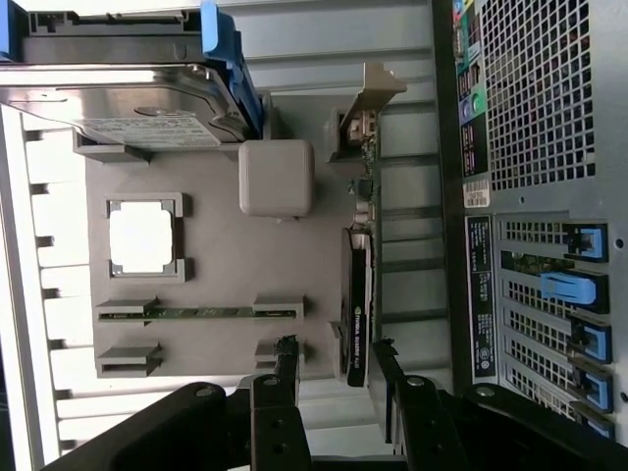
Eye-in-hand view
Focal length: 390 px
<question>Camera distance of the memory stick at (196,313)?</question>
<answer>Approx. 27.2 centimetres.</answer>
<question>Please verify whether the lens is less than 10 centimetres from point (280,203). (Y/N)</question>
<answer>N.</answer>
<question>Identify the one closer to the camera: point (621,307) or point (116,413).</question>
<answer>Point (621,307).</answer>
<question>What distance is point (46,182) from the camera at?</question>
<answer>Approx. 28.9 centimetres.</answer>
<question>Is point (331,75) less than 69 centimetres from the camera? (Y/N)</question>
<answer>Y.</answer>
<question>i need the depth for point (16,427)</question>
<answer>Approx. 30.0 centimetres.</answer>
<question>So how far away from us is point (216,199) in this picture?</question>
<answer>Approx. 28.7 centimetres.</answer>
